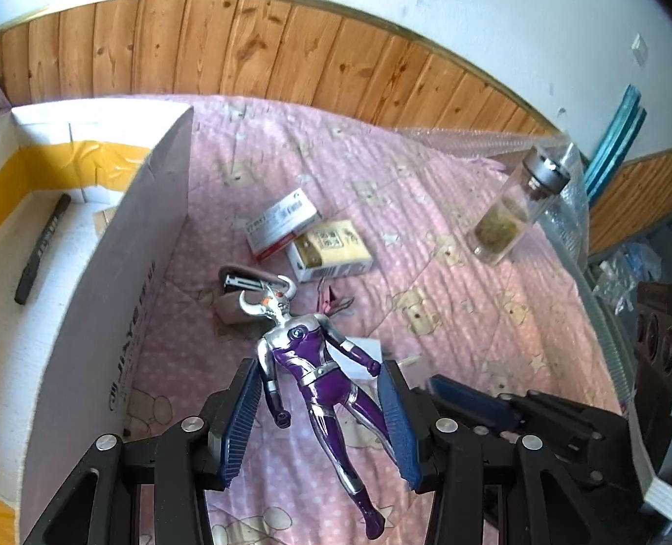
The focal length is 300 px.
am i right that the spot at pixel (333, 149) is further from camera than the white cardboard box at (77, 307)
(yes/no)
Yes
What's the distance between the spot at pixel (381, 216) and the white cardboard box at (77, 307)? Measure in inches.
13.7 in
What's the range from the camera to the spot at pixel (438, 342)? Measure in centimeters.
28.5 cm from the camera.
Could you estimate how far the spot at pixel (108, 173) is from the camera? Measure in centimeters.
Around 21.7 cm.
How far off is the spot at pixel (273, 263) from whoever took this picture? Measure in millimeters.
276 mm, roughly.
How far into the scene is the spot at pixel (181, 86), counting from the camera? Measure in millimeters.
About 435 mm.
